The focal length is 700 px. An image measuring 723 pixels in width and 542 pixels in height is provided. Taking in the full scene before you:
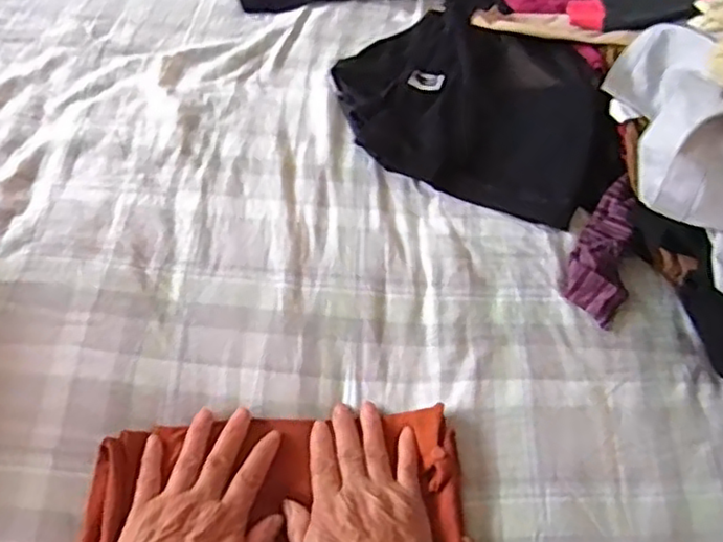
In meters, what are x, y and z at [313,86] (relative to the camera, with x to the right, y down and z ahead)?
(-0.055, -0.215, 0.827)

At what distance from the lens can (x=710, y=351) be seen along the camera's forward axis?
0.64 metres

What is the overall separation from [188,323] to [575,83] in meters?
0.48

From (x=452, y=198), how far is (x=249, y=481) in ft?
1.14

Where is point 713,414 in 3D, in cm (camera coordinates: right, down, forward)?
(30.1, 12.4, 58.0)

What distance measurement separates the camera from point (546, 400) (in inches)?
22.72

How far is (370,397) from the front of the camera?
59.0 cm

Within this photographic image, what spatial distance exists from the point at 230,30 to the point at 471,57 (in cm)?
31.2

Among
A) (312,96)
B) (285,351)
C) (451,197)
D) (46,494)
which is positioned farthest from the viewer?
(312,96)

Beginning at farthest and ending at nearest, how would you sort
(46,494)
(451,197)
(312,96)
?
(312,96) → (451,197) → (46,494)

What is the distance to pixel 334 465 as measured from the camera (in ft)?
1.79

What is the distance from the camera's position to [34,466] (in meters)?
0.55

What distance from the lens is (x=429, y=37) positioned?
33.54 inches

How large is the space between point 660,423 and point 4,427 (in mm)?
517

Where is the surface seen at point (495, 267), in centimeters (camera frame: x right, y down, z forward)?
(12.8, -0.3, 66.2)

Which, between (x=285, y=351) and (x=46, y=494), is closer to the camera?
(x=46, y=494)

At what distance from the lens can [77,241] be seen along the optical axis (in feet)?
2.17

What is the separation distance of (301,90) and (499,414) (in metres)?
0.45

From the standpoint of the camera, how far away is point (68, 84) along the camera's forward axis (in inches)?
32.51

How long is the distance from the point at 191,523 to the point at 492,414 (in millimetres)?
242

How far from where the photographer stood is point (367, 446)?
21.83 inches

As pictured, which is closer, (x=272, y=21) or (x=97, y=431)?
(x=97, y=431)

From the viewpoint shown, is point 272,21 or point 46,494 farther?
point 272,21
